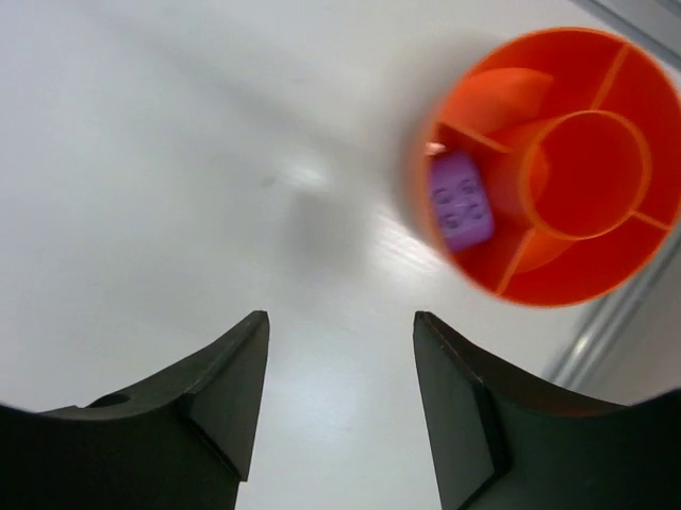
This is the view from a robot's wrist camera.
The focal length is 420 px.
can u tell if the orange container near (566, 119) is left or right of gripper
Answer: Right
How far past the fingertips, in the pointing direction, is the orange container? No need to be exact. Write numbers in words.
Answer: Ten centimetres
